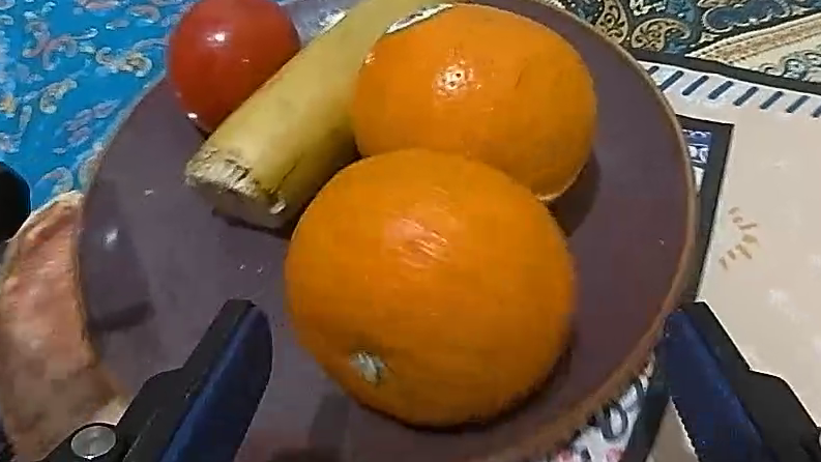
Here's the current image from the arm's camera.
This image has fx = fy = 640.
Suppose a robot drags the plate located at (162, 260) a little to the left. Relative to the image, is that toward the centre or away from the centre? away from the centre
Which appears later when sweeping across the photo from right to left, the tomato located at (231, 39) or the orange located at (427, 269)? the tomato
If the orange located at (427, 269) were nudged slightly to the left from the camera's view, would the orange located at (427, 269) and the tomato located at (231, 39) end up further apart or closer together? closer together
If a fog effect that thickens with distance were added to this image, which of the tomato located at (231, 39) or the orange located at (427, 269) would stay more clearly visible? the orange
